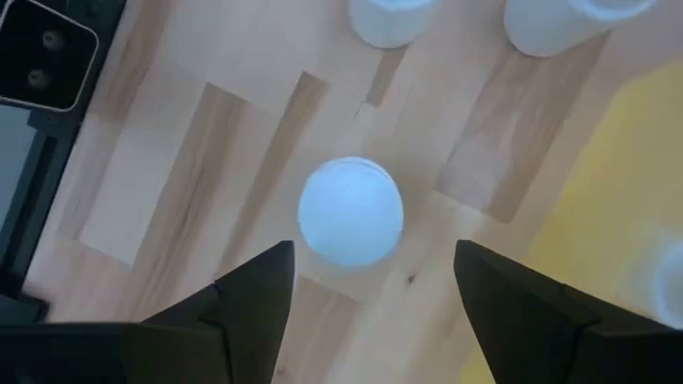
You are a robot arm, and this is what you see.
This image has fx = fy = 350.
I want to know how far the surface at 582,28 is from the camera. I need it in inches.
5.4

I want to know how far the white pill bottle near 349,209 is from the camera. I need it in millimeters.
117

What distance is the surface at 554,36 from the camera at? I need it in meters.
0.151

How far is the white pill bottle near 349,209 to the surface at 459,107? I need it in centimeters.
9.8

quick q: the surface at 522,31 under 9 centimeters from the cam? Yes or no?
No

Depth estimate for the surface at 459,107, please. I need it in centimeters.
17.9

